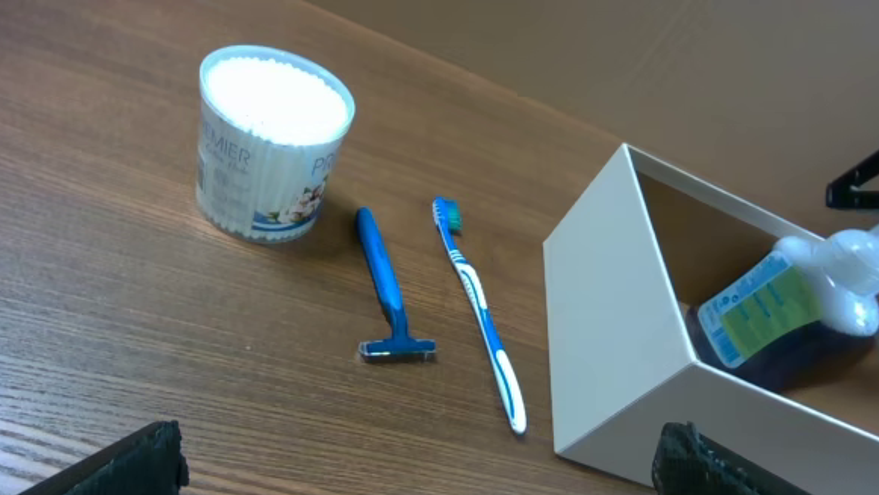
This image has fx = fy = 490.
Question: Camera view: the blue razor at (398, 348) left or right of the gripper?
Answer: Left

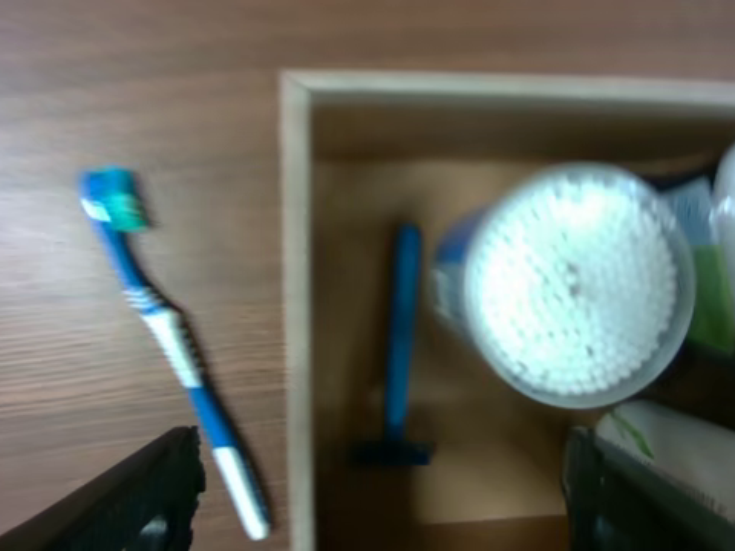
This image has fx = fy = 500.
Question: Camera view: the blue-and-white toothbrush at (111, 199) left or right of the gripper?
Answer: Left

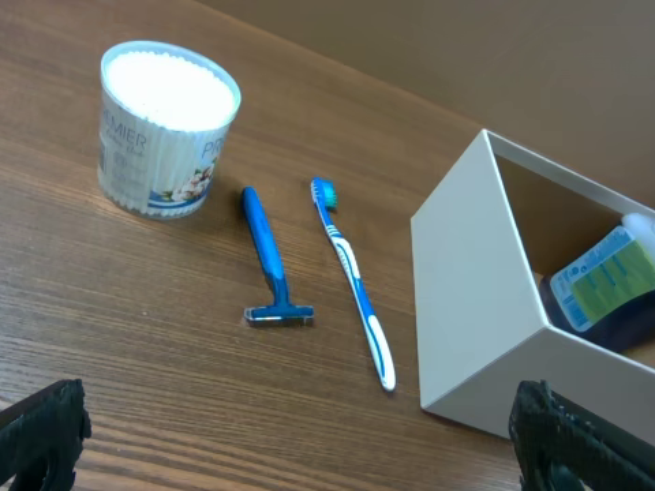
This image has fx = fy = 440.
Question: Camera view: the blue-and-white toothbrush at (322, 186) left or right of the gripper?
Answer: Right

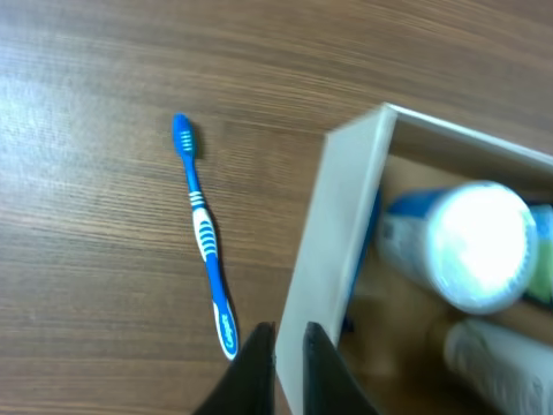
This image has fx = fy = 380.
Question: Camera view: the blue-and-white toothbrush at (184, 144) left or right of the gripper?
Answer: Left

